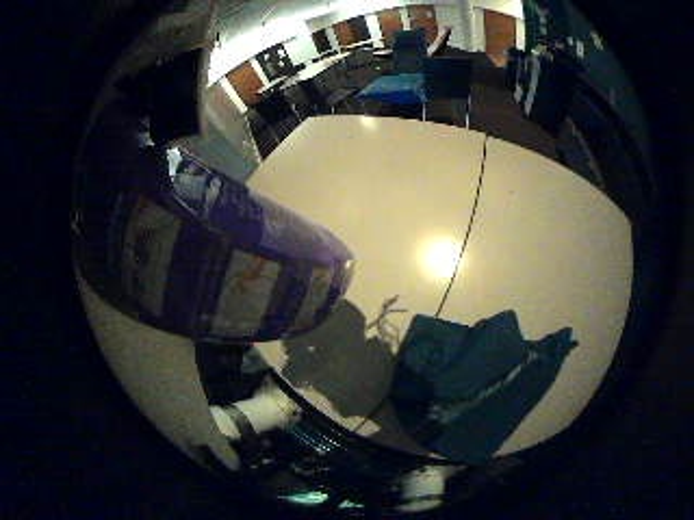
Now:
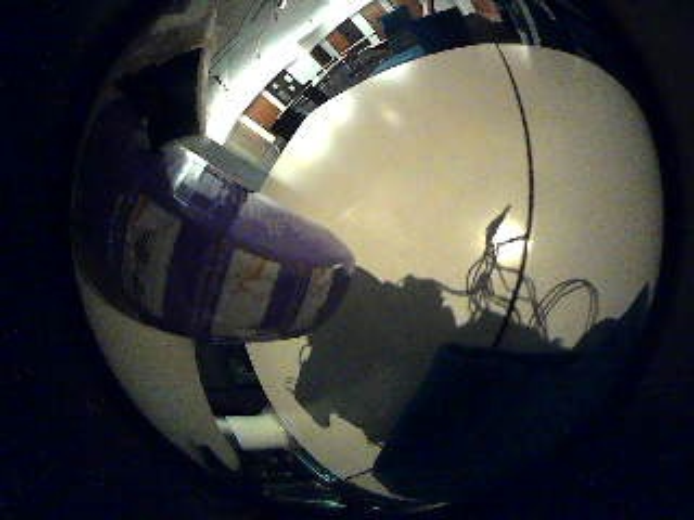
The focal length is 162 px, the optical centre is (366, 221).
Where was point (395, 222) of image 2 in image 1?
[391, 253]
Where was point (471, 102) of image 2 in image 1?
[446, 189]
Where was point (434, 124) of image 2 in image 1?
[420, 197]
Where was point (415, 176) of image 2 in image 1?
[404, 230]
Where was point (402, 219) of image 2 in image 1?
[395, 253]
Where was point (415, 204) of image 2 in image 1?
[402, 247]
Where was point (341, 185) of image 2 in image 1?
[352, 216]
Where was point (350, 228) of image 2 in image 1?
[361, 250]
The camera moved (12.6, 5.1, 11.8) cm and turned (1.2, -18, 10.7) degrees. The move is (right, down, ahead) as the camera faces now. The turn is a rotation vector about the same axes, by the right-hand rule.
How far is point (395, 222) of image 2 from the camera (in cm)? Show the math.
In image 1: (391, 253)
Lens distortion: small
Without the rotation = (391, 253) rotated by (-1.2, 18, -10.7) degrees = (455, 249)
Shift in x = 455 - 395 = 60 px
Pixels from centre = 455 - 366 = 89 px
Depth = (focal length * move right - pixels from centre * move ahead) / shift = (162 * 12.6 - 89 * 11.8) / 60 = (2041.2 - 1050.2) / 60 = 991 / 60 = 16.5 cm
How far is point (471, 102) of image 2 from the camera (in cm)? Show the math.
In image 1: (446, 189)
Lens distortion: too large to triangulate
Estimated depth ~ 16.4 cm
